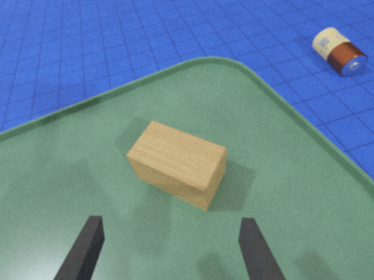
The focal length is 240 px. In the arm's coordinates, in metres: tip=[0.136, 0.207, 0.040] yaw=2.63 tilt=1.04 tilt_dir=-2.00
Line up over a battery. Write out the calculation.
Battery: pixel (339, 52)
Spot straight below the gripper: (185, 255)
Offset right in the picture: about 0.154 m
Offset up in the picture: about 0.173 m
Picture right, in the arm's axes = (cos(yaw), sin(yaw)) = (cos(2.63), sin(2.63)) = (-0.872, 0.490)
Picture up, in the arm's axes = (-sin(yaw), cos(yaw)) = (-0.490, -0.872)
Move = offset right * picture right + offset up * picture up = 0.154 * (-0.872, 0.490) + 0.173 * (-0.490, -0.872) = (-0.219, -0.075) m
Goal = tip + move = (0.136, 0.207) + (-0.219, -0.075) = (-0.083, 0.132) m
Distance to move = sqrt((-0.219)^2 + (-0.075)^2) = 0.231 m
Lined up before the move (within 0.02 m)? 0.231 >= 0.02, so no
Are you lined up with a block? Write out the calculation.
Block: pixel (179, 163)
Spot straight below the gripper: (185, 255)
Offset right in the picture: about -0.001 m
Offset up in the picture: about 0.049 m
Picture right, in the arm's axes = (cos(yaw), sin(yaw)) = (cos(2.63), sin(2.63)) = (-0.872, 0.490)
Picture up, in the arm's axes = (-sin(yaw), cos(yaw)) = (-0.490, -0.872)
Move = offset right * picture right + offset up * picture up = -0.001 * (-0.872, 0.490) + 0.049 * (-0.490, -0.872) = (-0.023, -0.043) m
Goal = tip + move = (0.136, 0.207) + (-0.023, -0.043) = (0.113, 0.164) m
Distance to move = sqrt((-0.023)^2 + (-0.043)^2) = 0.049 m
Lined up (within 0.02 m)? 0.049 >= 0.02, so no
